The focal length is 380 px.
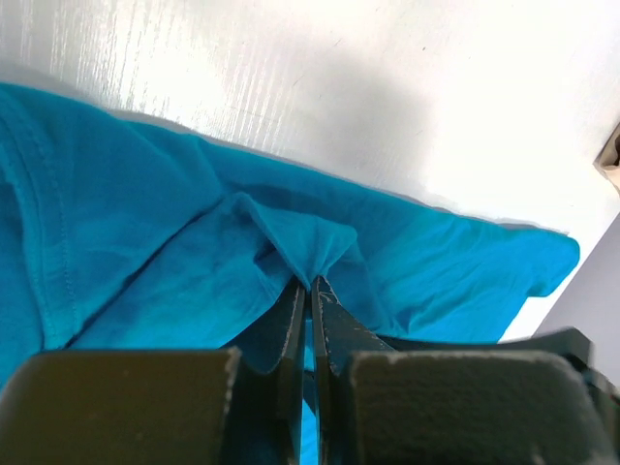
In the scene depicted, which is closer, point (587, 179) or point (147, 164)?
point (147, 164)

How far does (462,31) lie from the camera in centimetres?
17.9

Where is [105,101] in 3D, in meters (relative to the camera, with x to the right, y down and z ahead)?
(-0.059, -0.041, 0.110)

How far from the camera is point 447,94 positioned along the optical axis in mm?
198

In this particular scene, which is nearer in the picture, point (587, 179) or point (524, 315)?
point (587, 179)

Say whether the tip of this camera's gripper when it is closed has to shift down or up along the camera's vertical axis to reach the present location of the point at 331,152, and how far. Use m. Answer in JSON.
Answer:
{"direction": "up", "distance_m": 0.057}

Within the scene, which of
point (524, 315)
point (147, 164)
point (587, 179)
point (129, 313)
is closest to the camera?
point (147, 164)

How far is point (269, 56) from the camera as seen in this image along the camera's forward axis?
0.13m

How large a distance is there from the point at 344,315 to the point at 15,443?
77 mm

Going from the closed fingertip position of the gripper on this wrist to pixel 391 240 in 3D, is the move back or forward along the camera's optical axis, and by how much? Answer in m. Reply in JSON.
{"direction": "forward", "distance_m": 0.077}

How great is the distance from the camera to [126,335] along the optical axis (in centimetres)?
14.4

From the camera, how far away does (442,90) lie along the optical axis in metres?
0.19

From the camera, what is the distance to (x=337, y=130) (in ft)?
0.55

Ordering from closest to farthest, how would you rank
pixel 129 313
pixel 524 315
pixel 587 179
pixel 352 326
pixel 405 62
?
1. pixel 352 326
2. pixel 129 313
3. pixel 405 62
4. pixel 587 179
5. pixel 524 315

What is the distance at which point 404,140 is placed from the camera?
19.7cm

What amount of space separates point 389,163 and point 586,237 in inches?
21.51

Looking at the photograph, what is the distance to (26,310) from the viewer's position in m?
0.12

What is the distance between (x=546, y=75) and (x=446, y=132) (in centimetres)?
10.0

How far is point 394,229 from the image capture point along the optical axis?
0.22 metres

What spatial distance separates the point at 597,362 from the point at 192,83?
851 mm

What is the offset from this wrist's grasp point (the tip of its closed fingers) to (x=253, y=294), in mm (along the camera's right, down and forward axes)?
(-23, 8, 25)

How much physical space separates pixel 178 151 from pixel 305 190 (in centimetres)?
6.2

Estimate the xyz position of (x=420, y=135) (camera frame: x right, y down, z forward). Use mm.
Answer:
(62, -57, 203)

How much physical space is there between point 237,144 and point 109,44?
0.05m

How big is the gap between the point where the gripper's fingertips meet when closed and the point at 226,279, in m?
0.04

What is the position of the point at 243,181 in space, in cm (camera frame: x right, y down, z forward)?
(-2.5, -2.3, 14.7)

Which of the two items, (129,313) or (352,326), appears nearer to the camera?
(352,326)
